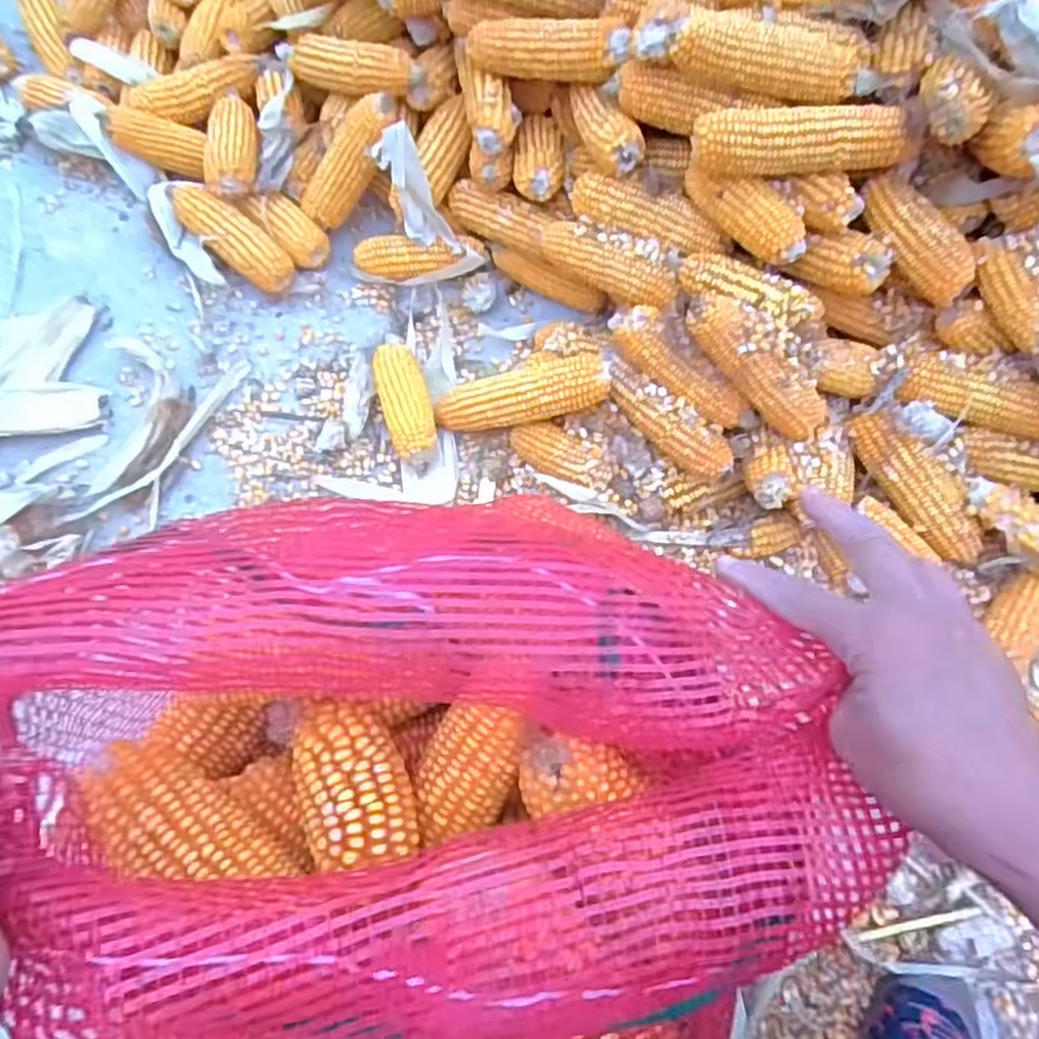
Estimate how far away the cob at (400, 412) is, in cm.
76.9
